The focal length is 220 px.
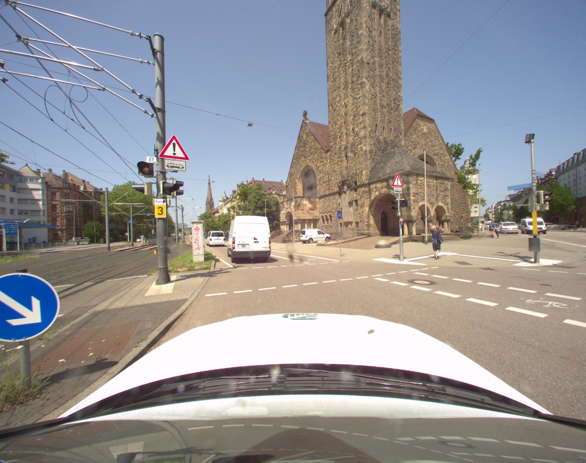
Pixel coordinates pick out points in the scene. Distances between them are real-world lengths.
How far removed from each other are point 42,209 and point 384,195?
273 ft

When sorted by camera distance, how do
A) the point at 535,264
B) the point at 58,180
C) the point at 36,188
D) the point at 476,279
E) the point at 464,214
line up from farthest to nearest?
the point at 58,180 → the point at 36,188 → the point at 464,214 → the point at 535,264 → the point at 476,279

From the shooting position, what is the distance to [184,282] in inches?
273

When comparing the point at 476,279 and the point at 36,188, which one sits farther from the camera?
the point at 36,188

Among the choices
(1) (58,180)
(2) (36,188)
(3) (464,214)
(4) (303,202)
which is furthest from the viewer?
(1) (58,180)

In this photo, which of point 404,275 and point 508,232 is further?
point 508,232

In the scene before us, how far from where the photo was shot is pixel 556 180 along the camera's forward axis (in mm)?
70028

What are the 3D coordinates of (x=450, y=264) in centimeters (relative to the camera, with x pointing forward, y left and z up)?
(1036, -725, -158)

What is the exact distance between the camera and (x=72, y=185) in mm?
63731

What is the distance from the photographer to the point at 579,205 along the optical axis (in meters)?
51.9

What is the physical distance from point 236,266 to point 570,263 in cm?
1509

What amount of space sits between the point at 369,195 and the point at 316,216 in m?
10.8

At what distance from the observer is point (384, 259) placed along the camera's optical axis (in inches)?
482

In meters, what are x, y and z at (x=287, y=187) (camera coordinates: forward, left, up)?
(44.73, 1.88, 8.63)

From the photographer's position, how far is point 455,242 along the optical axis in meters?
19.3

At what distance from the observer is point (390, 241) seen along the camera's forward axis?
19.5m

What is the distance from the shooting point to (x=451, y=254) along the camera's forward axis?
13.2 m

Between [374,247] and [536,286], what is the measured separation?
12711 mm

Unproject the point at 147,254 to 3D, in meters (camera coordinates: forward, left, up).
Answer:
(18.46, 12.56, -2.02)

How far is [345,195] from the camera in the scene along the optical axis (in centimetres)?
2841

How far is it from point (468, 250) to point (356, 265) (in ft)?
29.9

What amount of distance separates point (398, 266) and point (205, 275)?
26.7 ft
